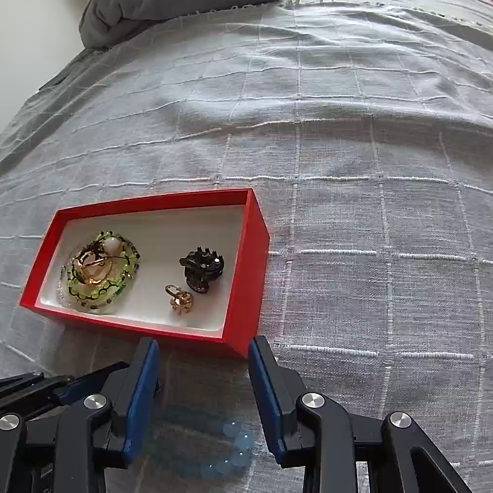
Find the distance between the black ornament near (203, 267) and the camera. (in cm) 16.8 cm.
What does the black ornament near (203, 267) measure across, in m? 0.022 m.
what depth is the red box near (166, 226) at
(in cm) 20.4 cm.
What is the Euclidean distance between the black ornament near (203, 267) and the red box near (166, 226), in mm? 53 mm.
